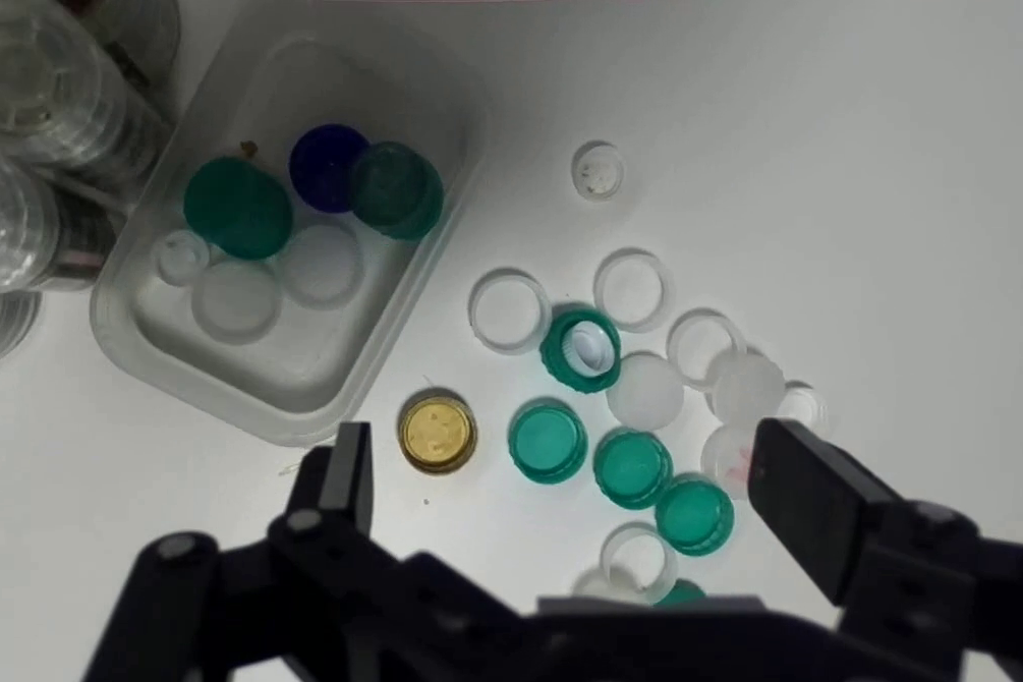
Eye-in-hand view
How broad is the round gold-brown cap? 3.9 centimetres.
Find the depth of the round gold-brown cap. 35.2 centimetres.
Compute the depth of the translucent tub in camera coordinates. 33.3 centimetres.
Based on this photo, what's the distance between the translucent tub at pixel (193,392) and the round gold-brown cap at pixel (438,436)? 12.1 centimetres.
